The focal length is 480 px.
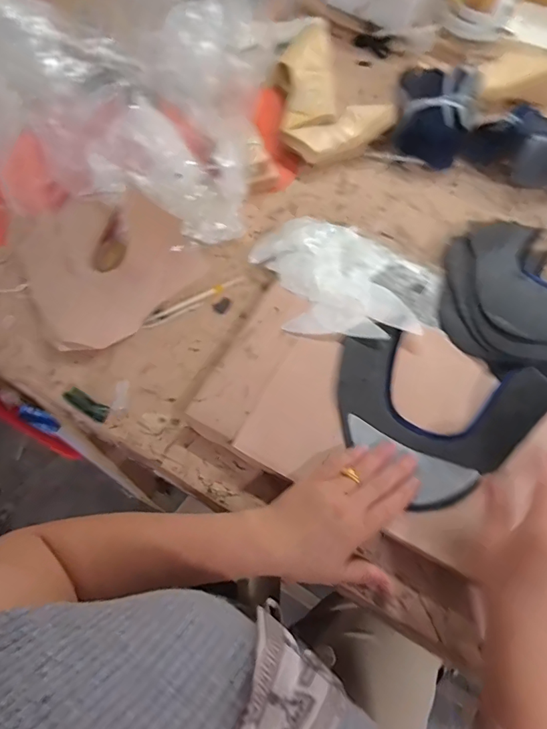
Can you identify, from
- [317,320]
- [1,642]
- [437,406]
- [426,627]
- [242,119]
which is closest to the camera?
[1,642]

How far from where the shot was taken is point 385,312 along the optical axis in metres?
0.518

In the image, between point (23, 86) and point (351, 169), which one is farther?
point (351, 169)

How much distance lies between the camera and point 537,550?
0.337 m

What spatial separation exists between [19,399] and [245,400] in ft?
2.427

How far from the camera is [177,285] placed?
55.8 centimetres

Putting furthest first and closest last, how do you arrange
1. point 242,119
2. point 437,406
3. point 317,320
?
point 242,119 → point 317,320 → point 437,406

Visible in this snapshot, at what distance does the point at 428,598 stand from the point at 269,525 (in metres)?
0.155

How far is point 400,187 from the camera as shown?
0.628m

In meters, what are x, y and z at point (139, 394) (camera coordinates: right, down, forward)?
(-0.141, 0.032, 0.502)

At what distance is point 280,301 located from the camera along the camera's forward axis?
527 millimetres

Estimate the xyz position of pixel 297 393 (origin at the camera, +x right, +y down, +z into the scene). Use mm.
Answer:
(25, 29, 482)

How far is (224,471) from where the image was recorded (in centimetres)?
46.9

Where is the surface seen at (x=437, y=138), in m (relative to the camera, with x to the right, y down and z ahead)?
(0.212, -0.293, 0.616)

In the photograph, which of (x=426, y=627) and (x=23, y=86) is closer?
(x=426, y=627)

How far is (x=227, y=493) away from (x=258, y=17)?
78.3cm

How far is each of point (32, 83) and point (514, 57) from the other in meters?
0.640

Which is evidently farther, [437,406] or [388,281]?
[388,281]

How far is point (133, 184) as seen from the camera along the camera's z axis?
498 millimetres

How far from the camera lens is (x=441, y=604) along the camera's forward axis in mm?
414

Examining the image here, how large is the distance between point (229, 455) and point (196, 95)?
1.328ft

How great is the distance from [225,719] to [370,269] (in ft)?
1.440

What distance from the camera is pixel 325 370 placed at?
1.620 ft
